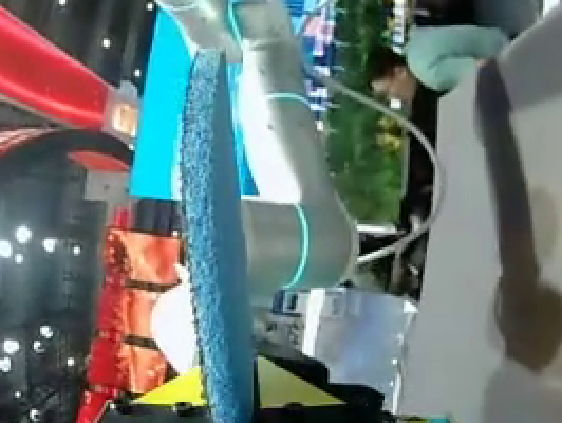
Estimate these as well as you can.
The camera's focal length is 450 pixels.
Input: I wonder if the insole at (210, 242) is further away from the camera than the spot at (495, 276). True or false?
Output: False
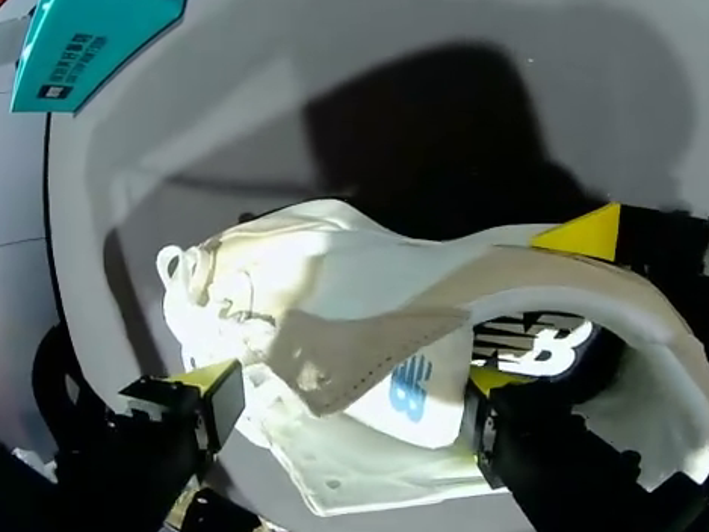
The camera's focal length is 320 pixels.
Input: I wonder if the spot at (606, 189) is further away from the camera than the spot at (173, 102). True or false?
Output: False
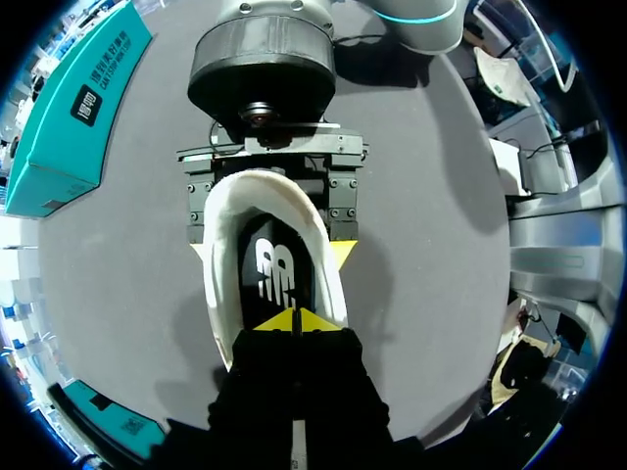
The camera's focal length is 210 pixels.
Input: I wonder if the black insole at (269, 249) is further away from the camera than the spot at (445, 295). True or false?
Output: False
